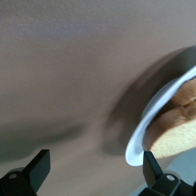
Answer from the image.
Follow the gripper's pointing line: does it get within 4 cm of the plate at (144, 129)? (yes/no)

no

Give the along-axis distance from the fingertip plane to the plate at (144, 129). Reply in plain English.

The gripper's remaining advance to be level with the plate at (144, 129) is 0.035 m.

